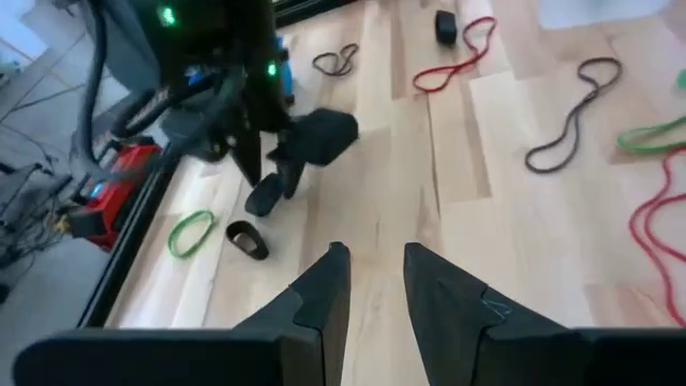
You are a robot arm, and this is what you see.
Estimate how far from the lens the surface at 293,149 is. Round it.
Its depth is about 0.28 m.
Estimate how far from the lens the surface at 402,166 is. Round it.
Its depth is about 0.34 m.
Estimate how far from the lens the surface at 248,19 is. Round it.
Its depth is about 0.25 m.
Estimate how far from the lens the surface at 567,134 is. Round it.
Its depth is about 0.29 m.
